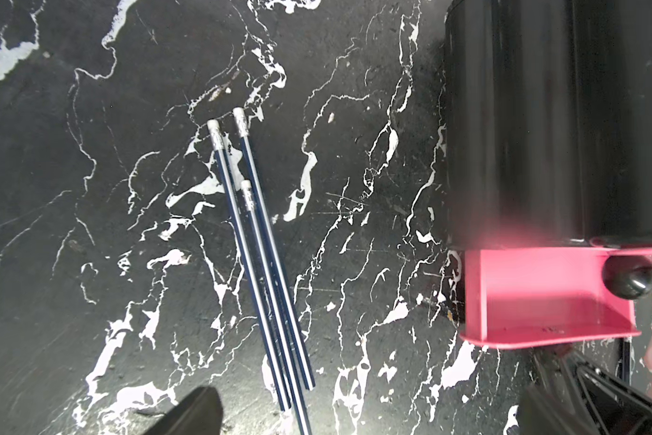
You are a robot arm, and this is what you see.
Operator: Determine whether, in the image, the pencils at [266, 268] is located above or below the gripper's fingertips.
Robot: Above.
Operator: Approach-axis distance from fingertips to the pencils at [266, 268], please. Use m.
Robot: Approximately 0.115 metres.
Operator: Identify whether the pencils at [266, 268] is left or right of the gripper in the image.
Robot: Left.
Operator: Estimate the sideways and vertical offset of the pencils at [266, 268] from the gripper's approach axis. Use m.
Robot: Left by 0.070 metres and down by 0.031 metres.
